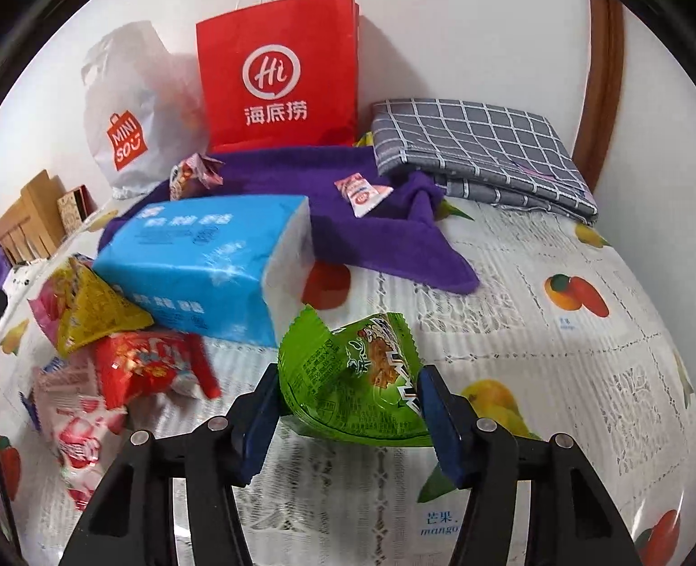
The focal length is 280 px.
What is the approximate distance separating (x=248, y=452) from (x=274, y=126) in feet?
1.319

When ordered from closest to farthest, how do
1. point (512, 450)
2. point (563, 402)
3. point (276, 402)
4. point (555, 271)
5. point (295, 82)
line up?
point (512, 450), point (276, 402), point (563, 402), point (555, 271), point (295, 82)

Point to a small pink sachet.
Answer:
(361,194)

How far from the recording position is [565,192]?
27.8 cm

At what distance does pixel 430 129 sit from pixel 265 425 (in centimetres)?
40.5

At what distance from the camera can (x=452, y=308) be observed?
180 mm

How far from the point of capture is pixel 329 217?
19.6cm

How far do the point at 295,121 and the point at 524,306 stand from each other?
0.359 metres

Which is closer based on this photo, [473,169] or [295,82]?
[473,169]

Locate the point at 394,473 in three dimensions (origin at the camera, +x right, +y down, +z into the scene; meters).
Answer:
(0.021, 0.086, 0.103)

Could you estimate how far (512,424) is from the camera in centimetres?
11.6

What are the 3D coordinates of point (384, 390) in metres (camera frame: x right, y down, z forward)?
(0.013, 0.039, 0.096)

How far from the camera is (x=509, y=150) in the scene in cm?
33.9

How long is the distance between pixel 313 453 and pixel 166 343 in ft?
0.333

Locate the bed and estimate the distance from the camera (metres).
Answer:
(573,353), 0.144 metres

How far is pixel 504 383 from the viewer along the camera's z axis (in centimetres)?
13.5

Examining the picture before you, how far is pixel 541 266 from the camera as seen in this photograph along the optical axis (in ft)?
0.712

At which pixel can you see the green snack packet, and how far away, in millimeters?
(352, 380), 98 millimeters

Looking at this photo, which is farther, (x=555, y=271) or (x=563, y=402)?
(x=555, y=271)

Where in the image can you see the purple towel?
[315, 207]

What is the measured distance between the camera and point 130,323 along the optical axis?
14.0cm
